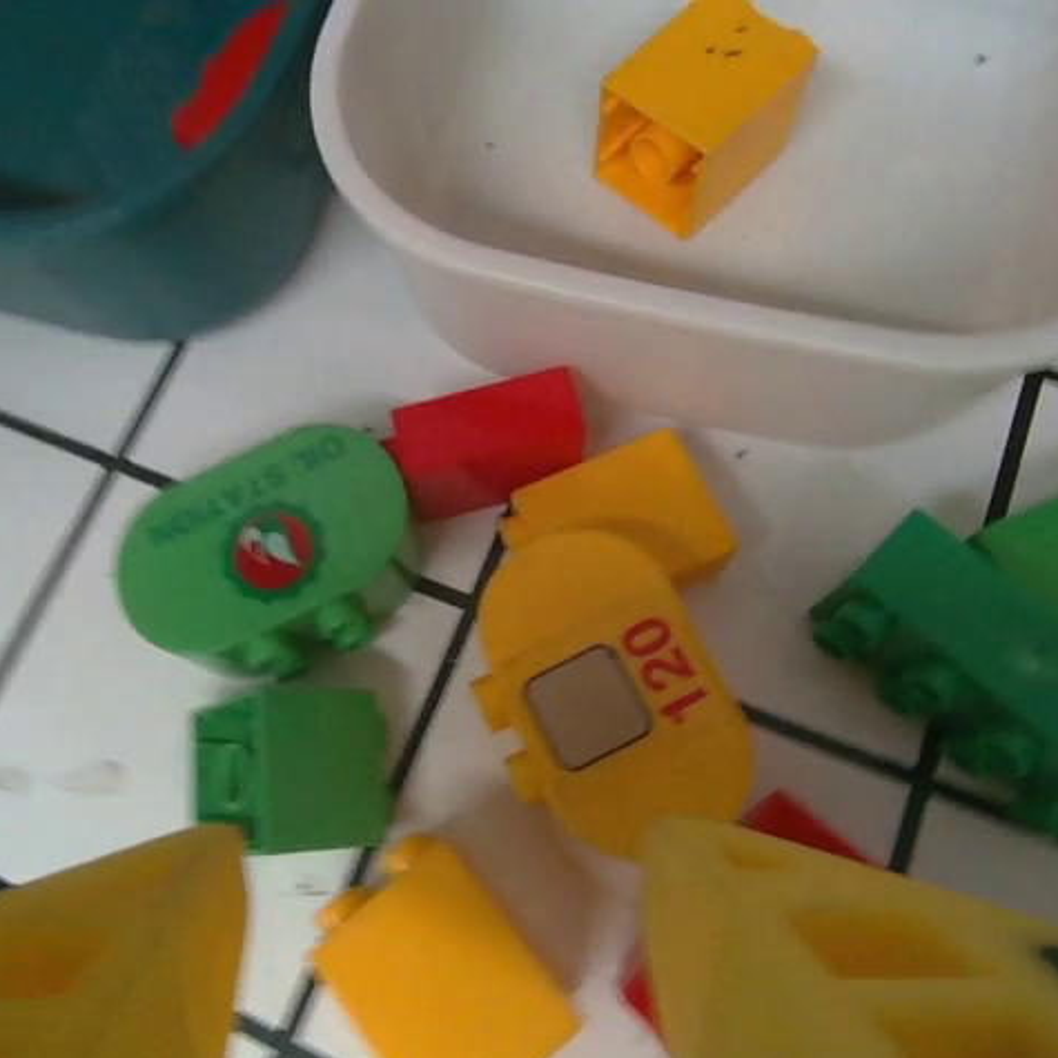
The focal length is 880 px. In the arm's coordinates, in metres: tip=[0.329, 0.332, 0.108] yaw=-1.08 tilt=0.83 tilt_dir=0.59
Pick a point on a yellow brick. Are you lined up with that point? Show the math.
Yellow brick: at (444, 970)
Going straight down, the gripper lands at: (482, 871)
Error right in the picture ≈ -0.007 m
Error up in the picture ≈ -0.015 m
Picture right, in the arm's axes = (cos(yaw), sin(yaw)) = (cos(-1.08), sin(-1.08)) = (0.471, -0.882)
Picture up, in the arm's axes = (-sin(yaw), cos(yaw)) = (0.882, 0.471)
Move = error right × picture right + error up × picture up = -0.007 × (0.471, -0.882) + (-0.015) × (0.882, 0.471) = (-0.017, -0.001) m
New position = tip + move = (0.329, 0.332) + (-0.017, -0.001) = (0.312, 0.331) m
Length of the move = √((-0.017)² + (-0.001)²) = 0.017 m
Lined up (within 0.02 m)? 0.017 < 0.02, so yes
